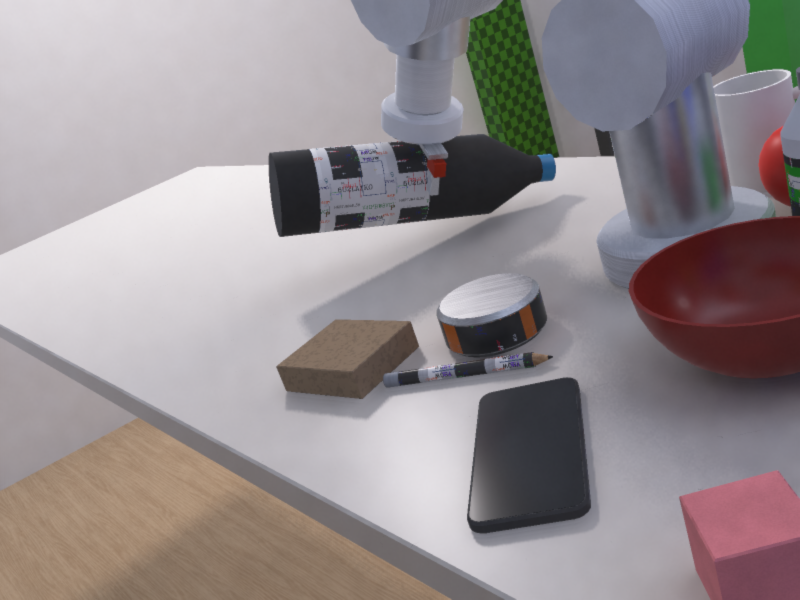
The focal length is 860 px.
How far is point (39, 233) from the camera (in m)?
2.711
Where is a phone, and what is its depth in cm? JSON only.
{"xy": [529, 458], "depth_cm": 51.1}
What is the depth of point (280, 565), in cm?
196.0
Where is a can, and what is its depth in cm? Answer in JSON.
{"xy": [492, 315], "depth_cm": 64.9}
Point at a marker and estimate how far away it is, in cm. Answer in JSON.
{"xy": [464, 369], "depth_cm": 64.0}
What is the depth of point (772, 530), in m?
0.349
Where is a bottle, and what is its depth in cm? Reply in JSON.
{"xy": [395, 183], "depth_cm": 87.7}
